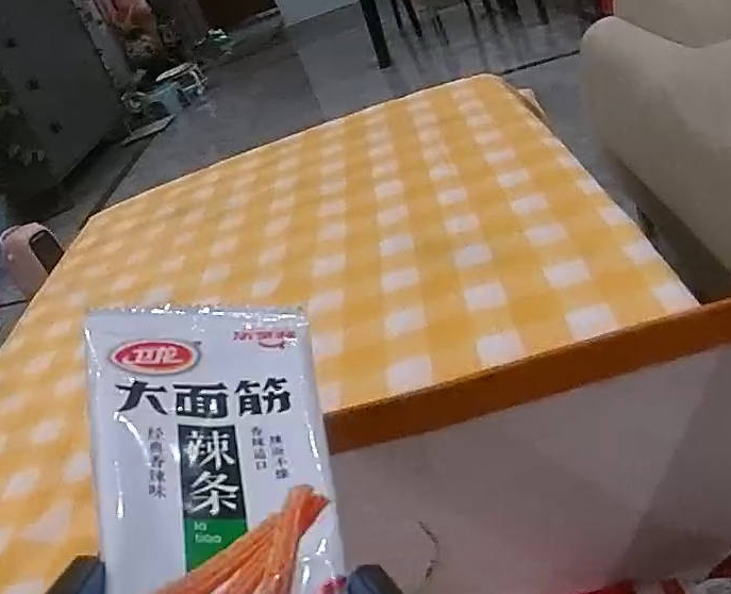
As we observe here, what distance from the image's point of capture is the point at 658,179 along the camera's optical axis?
3.068 feet

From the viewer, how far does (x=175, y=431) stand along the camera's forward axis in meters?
0.146

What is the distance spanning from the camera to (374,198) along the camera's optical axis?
2.416 feet

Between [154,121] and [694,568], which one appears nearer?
[694,568]

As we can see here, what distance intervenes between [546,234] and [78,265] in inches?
22.57

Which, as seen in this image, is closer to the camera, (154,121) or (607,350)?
(607,350)

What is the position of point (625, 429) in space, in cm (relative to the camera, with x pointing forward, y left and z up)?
(24.1, -8.3, -4.0)

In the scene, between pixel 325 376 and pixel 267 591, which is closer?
pixel 267 591

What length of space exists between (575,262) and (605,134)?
0.695 m

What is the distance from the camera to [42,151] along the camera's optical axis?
9.593 ft

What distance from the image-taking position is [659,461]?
9.69 inches

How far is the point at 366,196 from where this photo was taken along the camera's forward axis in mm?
743

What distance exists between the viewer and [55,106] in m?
3.155

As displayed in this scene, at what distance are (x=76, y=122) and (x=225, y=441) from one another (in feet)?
11.486

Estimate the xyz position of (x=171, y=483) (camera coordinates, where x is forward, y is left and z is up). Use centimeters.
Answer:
(13.9, 3.5, -3.4)

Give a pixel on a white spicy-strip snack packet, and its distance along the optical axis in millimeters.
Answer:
(217,527), 135 millimeters

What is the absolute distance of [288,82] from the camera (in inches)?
144.56

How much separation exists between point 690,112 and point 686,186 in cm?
8.3
